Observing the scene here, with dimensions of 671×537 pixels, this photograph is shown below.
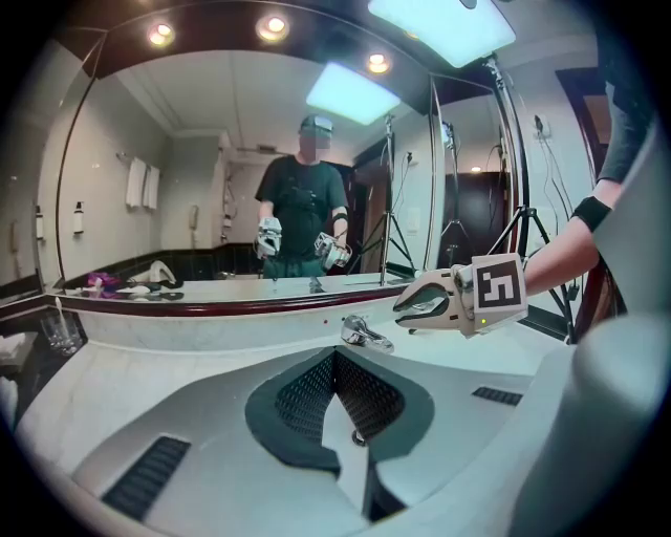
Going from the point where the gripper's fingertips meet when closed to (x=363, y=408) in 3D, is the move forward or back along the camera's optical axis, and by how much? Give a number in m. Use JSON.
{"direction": "back", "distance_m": 0.038}

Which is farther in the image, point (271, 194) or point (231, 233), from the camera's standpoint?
point (231, 233)

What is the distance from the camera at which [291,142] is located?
1563 millimetres

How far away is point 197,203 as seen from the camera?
1202 millimetres

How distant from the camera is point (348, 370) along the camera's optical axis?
0.289 feet

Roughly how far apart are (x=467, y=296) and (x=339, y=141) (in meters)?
1.871

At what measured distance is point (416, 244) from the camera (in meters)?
0.965

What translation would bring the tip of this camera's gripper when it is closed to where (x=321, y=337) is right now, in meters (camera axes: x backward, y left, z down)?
(-0.302, 0.042, 0.141)

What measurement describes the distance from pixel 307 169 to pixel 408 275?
0.913m

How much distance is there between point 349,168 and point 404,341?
1.985 m

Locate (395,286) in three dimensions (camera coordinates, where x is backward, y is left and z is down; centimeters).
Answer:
(-50.1, -20.5, 6.8)

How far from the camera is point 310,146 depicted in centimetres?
72.5

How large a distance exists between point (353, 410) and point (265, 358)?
1.063ft

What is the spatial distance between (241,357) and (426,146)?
1416mm

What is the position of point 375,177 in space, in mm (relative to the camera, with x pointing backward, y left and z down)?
(-1559, -457, -966)

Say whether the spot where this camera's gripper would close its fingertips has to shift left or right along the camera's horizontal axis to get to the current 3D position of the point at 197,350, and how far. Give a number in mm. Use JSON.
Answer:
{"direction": "left", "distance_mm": 334}

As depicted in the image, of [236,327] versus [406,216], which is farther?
[406,216]

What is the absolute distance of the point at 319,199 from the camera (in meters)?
0.885

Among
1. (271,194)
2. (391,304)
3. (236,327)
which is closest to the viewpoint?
(236,327)

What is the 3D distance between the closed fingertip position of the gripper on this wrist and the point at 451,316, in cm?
18.1

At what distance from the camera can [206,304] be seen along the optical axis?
28.2 cm

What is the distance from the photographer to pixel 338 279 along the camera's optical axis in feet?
3.193

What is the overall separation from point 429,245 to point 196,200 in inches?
79.46

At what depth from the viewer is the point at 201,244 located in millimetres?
1311

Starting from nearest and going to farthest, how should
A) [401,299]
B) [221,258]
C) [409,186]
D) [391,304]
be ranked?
[401,299]
[391,304]
[409,186]
[221,258]

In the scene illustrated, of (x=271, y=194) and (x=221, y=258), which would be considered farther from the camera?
(x=221, y=258)

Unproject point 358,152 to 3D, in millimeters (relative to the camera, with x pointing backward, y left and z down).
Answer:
(-1604, -283, -1331)
